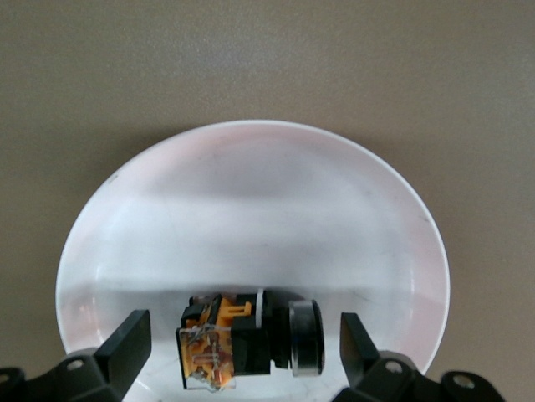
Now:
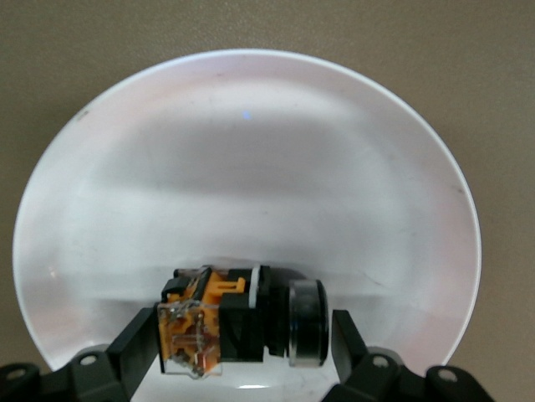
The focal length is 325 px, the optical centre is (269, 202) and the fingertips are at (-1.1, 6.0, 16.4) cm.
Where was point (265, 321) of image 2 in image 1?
[270, 338]
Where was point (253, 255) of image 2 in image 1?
[257, 281]
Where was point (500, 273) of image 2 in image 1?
[471, 284]
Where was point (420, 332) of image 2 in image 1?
[407, 338]
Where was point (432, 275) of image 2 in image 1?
[411, 290]
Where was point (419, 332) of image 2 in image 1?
[405, 338]
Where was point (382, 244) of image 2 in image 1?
[366, 266]
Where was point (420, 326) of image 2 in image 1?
[406, 333]
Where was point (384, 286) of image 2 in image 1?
[371, 301]
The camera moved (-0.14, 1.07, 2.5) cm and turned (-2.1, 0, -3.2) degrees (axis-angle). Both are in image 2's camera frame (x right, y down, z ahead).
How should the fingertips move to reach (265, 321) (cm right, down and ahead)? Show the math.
Same point in image 1: (270, 338)
Lens distortion: small
Corrected for the turn = (270, 338) rotated by (2.1, 0, 3.2) degrees = (263, 324)
Disparity in y = 324 - 321 = 3 px, too small to triangulate
Depth ≈ 12.7 cm
Right of the camera = (x - centre x) * depth / focal length = (265 - 269) * 12.7 / 325 = -0.2 cm
Down from the camera = (y - centre y) * depth / focal length = (321 - 202) * 12.7 / 325 = 4.7 cm
From the fingertips = (right, down, depth) - fingertips = (-0.2, 4.7, 12.7) - (-1.1, 6.0, 16.4) = (0.9, -1.3, -3.7) cm
Is that point where the fingertips would close? maybe
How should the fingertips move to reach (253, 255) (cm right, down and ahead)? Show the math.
Same point in image 1: (257, 281)
Lens distortion: small
Corrected for the turn = (257, 281) rotated by (2.1, 0, 3.2) degrees = (253, 268)
Disparity in y = 268 - 255 = 13 px
Pixels from centre = 268 - 202 = 66 px
Depth = (focal length * move down - pixels from centre * move ahead) / disparity = (325 * 1.07 - 66 * 2.5) / 13 = (347.75 - 165) / 13 = 182.75 / 13 = 14.1 cm
Right of the camera = (x - centre x) * depth / focal length = (253 - 269) * 14.1 / 325 = -0.7 cm
Down from the camera = (y - centre y) * depth / focal length = (255 - 202) * 14.1 / 325 = 2.3 cm
From the fingertips = (right, down, depth) - fingertips = (-0.7, 2.3, 14.1) - (-1.1, 6.0, 16.4) = (0.4, -3.7, -2.3) cm
Is that point where the fingertips would close? no
